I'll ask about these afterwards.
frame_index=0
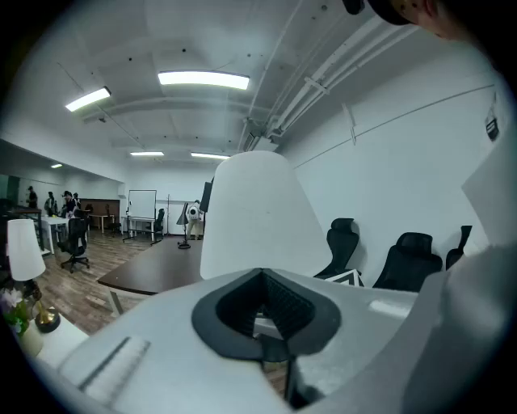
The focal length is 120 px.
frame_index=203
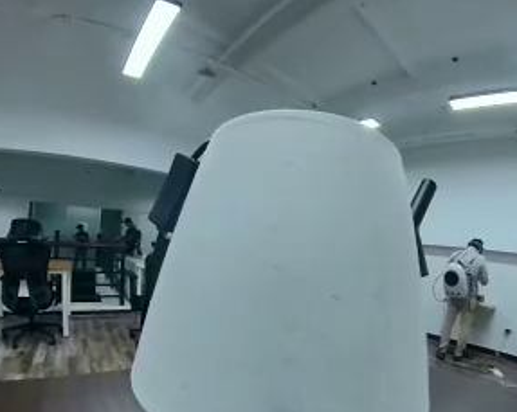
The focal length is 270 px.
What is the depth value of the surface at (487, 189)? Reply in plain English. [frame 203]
Depth: 303 cm.
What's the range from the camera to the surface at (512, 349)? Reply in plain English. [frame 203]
224 cm, roughly.
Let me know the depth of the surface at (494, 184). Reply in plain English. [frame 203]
297 cm or so.
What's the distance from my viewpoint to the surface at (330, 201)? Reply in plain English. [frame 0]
The depth is 156 cm.
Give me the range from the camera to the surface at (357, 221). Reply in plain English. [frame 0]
Roughly 115 cm.
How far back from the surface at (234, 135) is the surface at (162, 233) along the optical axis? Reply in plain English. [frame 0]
Around 76 cm, I think.
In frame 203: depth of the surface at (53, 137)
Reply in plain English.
It's 324 cm away.
